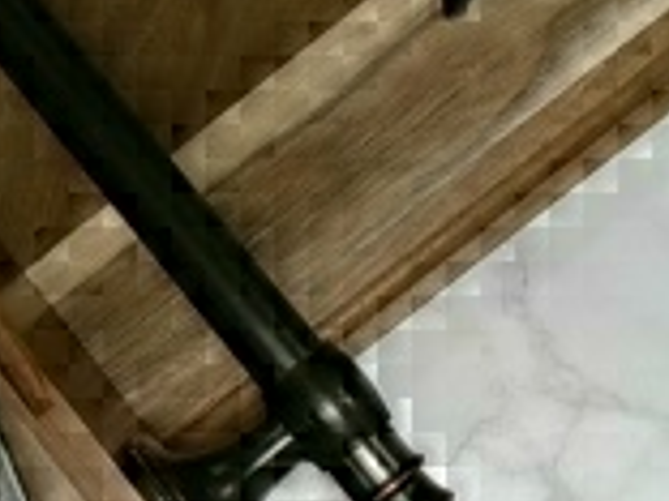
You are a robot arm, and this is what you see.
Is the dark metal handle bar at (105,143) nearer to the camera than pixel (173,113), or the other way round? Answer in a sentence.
The dark metal handle bar at (105,143) is nearer.
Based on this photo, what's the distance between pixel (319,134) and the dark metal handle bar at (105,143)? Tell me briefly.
roughly 9.2 cm
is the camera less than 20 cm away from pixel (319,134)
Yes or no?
no
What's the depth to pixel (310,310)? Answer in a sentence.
That's 43.2 cm.
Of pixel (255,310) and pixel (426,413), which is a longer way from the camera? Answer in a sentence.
Pixel (426,413) is more distant.
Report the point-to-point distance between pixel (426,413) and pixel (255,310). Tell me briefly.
Somewhere around 10.3 cm.
